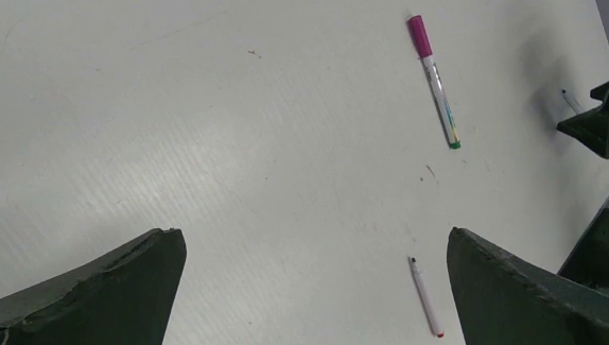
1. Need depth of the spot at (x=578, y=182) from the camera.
62.6 centimetres.
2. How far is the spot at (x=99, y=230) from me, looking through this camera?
28.7 centimetres.
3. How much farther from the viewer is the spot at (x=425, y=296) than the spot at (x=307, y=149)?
6.1 centimetres.
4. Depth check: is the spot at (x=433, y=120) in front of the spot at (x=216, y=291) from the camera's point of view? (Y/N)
N.
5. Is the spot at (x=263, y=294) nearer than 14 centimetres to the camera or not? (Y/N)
N.
